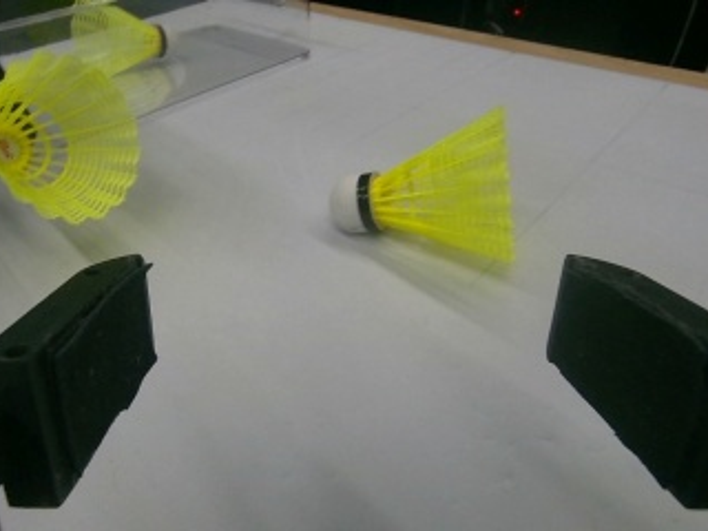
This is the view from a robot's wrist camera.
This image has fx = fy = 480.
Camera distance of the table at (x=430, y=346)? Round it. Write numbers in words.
Eighteen centimetres
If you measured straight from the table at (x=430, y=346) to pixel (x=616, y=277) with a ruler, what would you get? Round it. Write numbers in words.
Nine centimetres
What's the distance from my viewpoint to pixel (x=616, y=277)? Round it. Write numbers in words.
Nine centimetres
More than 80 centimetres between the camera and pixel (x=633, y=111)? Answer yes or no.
No
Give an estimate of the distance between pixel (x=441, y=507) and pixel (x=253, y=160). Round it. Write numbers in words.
Twenty-one centimetres
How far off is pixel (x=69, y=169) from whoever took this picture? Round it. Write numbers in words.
Twenty centimetres
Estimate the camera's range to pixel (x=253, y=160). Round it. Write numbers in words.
Twenty-eight centimetres
